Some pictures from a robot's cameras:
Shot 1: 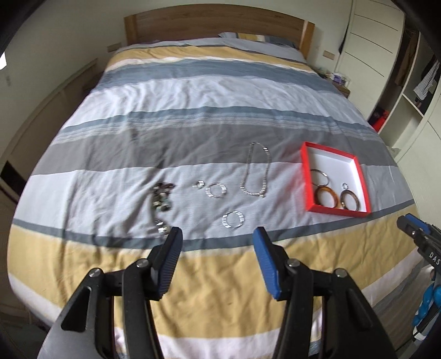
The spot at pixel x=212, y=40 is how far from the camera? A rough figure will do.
about 980 millimetres

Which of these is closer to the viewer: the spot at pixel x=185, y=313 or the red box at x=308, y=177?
the spot at pixel x=185, y=313

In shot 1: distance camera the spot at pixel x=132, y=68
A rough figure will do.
about 818 millimetres

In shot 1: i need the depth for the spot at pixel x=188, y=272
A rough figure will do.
about 275 millimetres

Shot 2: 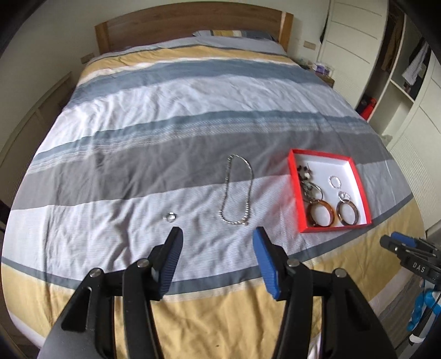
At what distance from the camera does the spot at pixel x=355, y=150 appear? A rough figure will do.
about 446 millimetres

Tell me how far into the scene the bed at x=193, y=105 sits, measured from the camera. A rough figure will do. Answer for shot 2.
about 521 millimetres

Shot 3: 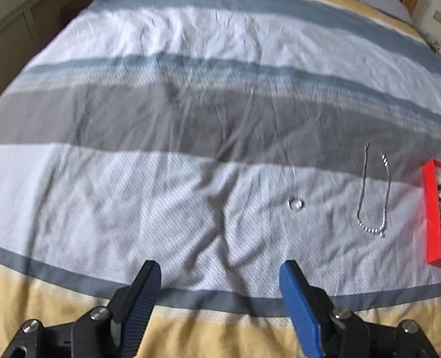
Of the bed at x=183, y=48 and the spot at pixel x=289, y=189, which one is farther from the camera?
the bed at x=183, y=48

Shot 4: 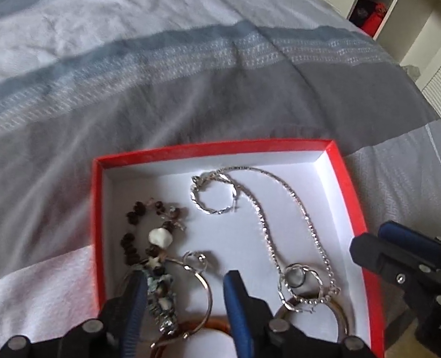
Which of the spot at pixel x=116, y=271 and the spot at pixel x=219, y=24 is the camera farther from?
the spot at pixel x=219, y=24

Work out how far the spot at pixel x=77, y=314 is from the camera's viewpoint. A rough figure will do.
about 149 millimetres

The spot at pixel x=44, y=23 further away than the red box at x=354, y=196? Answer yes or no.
yes

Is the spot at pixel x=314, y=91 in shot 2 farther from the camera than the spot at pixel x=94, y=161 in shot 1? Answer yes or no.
yes

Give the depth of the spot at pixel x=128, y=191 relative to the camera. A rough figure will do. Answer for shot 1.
about 354 millimetres

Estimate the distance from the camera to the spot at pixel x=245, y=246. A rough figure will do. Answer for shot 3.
about 285 millimetres

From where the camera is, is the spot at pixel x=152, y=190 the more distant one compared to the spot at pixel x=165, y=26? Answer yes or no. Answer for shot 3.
no

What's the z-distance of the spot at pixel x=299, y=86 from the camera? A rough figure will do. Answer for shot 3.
about 446 millimetres

